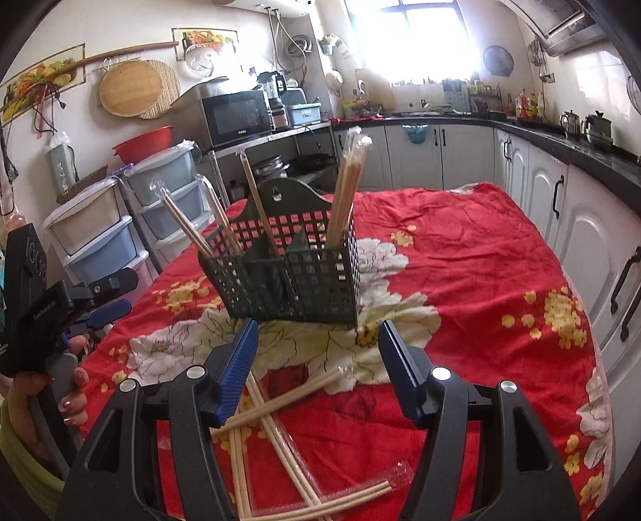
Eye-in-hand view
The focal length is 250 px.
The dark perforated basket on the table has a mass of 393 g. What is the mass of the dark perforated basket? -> The basket has a mass of 393 g.
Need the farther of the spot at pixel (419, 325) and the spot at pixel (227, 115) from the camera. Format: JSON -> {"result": "spot at pixel (227, 115)"}
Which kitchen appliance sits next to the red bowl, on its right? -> Microwave
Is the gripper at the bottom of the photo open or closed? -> The gripper is open, with a wide gap between its two jaws.
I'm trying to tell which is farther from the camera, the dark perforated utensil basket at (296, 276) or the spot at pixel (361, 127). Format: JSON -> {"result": "spot at pixel (361, 127)"}
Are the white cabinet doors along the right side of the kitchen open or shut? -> The white cabinet doors are shut.
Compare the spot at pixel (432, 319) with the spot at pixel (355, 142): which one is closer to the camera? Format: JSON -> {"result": "spot at pixel (355, 142)"}
